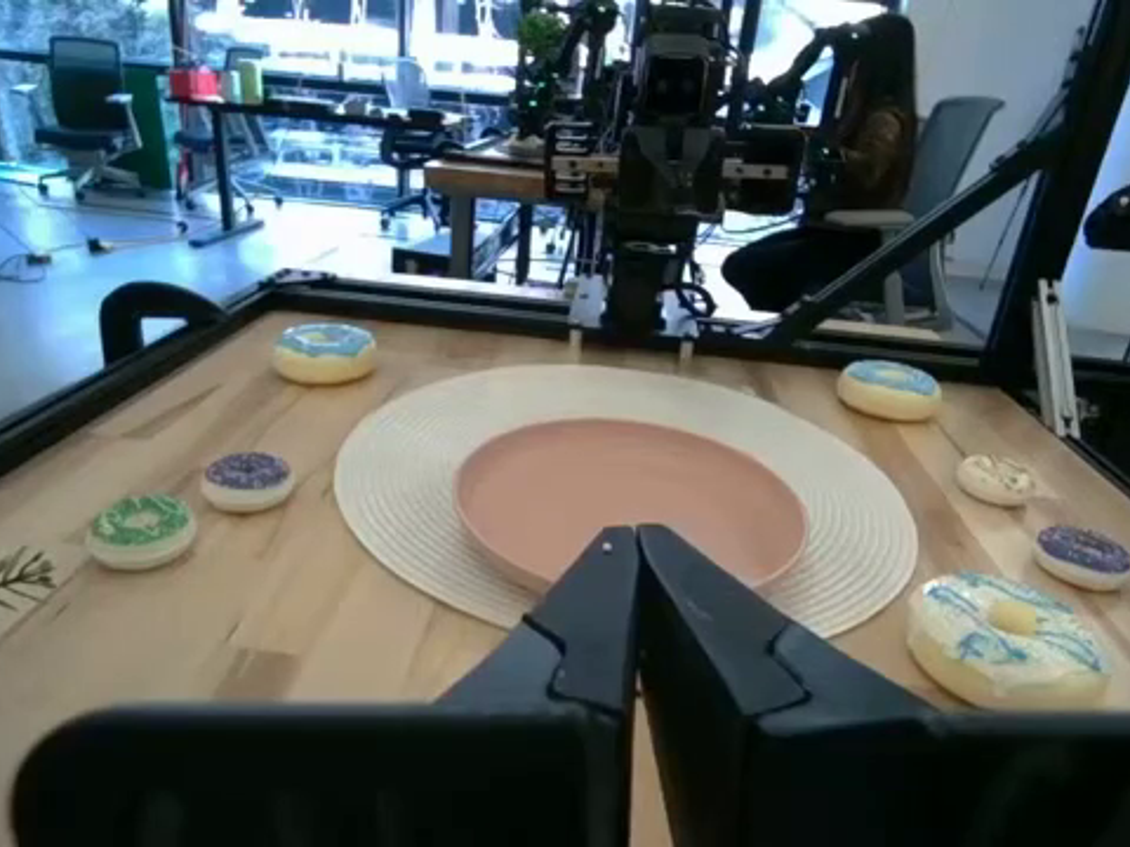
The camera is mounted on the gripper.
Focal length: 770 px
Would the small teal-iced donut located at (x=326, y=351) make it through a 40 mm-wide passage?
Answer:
no
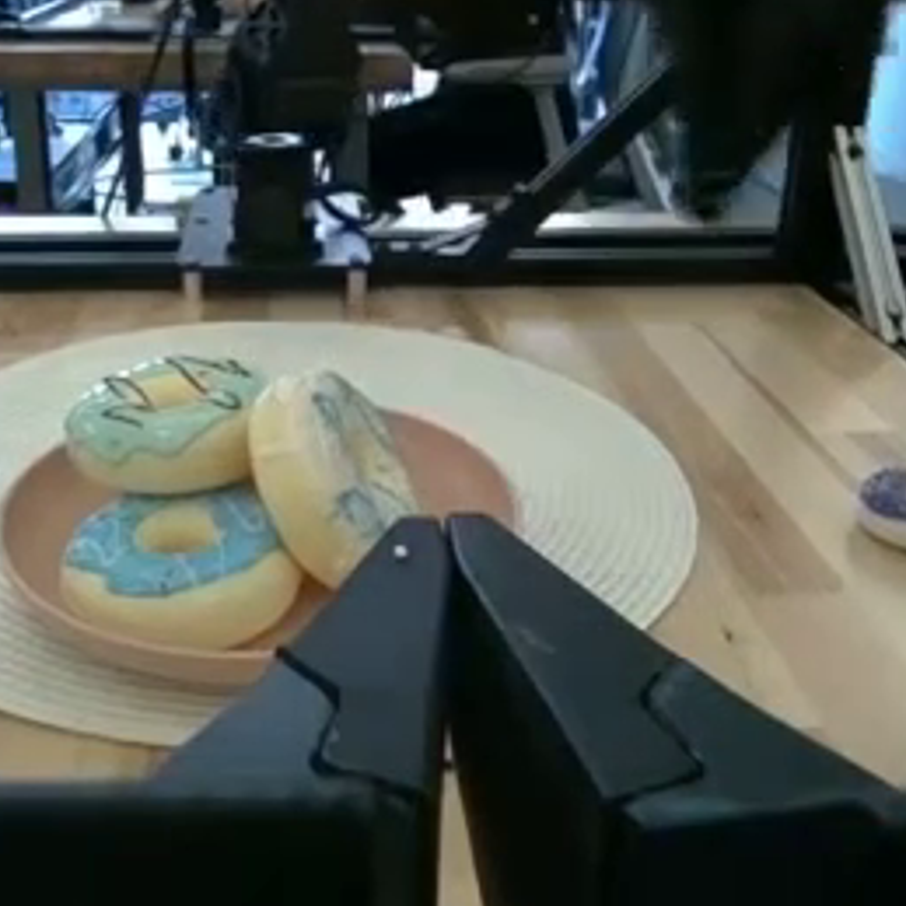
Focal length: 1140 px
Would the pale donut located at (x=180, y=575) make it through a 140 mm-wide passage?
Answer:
yes
